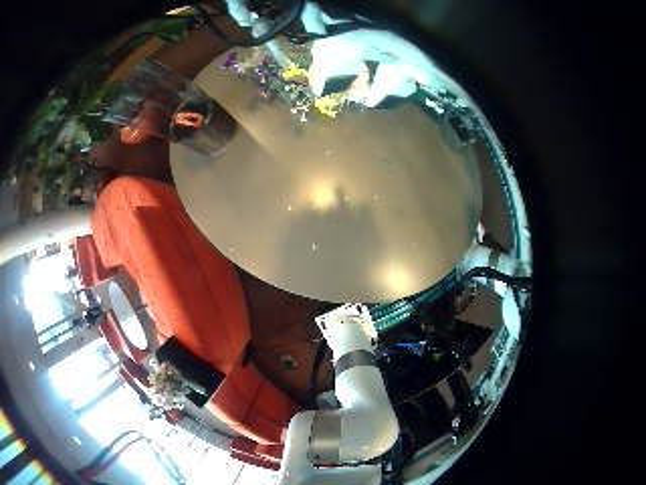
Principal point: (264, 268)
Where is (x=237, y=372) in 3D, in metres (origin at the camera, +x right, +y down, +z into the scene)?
(-0.215, 0.889, 1.126)

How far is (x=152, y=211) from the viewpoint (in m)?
0.687

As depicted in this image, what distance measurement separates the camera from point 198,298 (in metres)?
0.745

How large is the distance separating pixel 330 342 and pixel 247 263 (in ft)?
0.991

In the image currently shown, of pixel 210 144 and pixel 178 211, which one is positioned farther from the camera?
pixel 178 211

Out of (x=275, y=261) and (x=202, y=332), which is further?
(x=202, y=332)

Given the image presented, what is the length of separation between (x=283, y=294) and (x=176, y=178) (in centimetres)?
97.7

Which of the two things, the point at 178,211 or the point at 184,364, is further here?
the point at 178,211

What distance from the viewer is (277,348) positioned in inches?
50.30

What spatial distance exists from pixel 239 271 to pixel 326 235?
0.973 meters

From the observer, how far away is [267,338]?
1.278 metres

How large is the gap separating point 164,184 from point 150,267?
0.853 metres

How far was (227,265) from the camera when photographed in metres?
1.047

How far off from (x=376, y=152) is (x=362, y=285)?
26.3 centimetres

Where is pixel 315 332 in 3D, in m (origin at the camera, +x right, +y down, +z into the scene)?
(0.430, 0.510, 1.121)

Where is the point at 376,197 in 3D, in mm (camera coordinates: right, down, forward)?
(207, -131, 216)

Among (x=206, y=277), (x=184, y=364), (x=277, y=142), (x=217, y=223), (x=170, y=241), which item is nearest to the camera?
(x=277, y=142)

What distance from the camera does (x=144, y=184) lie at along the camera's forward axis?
87.3 cm

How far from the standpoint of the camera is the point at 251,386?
1188 mm

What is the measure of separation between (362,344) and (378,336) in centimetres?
15.6

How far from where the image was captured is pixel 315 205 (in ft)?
0.845

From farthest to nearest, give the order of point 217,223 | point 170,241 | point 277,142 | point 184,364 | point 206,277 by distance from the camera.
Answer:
point 206,277 → point 170,241 → point 184,364 → point 217,223 → point 277,142

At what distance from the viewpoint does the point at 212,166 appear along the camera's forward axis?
29.9 centimetres
